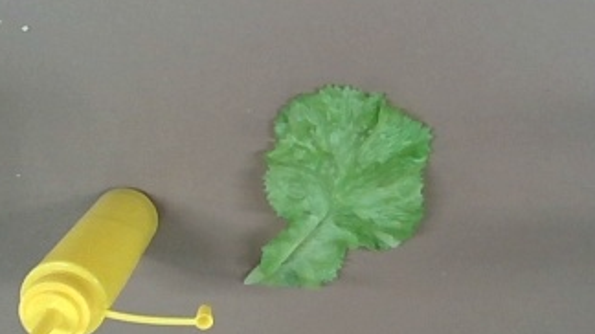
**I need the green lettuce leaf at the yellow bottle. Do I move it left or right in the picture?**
left

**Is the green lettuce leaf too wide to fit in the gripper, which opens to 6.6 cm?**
yes

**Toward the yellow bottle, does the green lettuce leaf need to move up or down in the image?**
down

